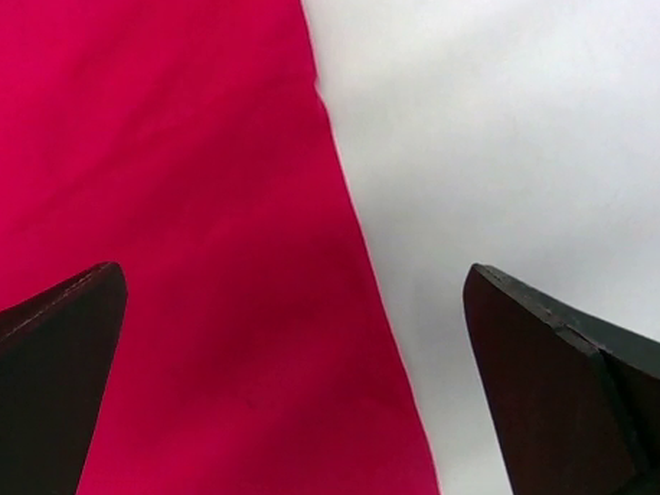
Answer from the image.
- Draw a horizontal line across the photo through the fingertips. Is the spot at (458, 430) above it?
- No.
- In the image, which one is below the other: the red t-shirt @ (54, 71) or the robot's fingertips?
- The robot's fingertips appear below the red t-shirt @ (54, 71) in the image.
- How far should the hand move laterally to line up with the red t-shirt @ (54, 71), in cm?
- Around 9.1 centimeters left.
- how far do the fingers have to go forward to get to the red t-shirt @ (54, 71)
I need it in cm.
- About 9.4 centimeters, forward only.
